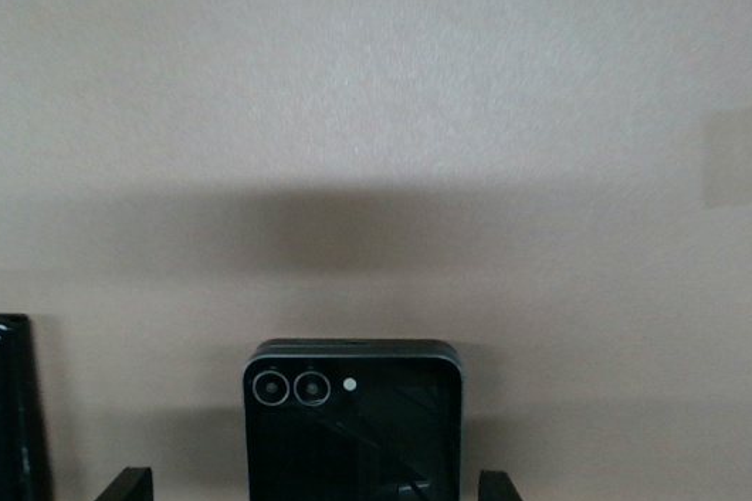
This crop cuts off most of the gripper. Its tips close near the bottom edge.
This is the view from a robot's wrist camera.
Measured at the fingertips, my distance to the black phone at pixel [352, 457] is 0.015 m.
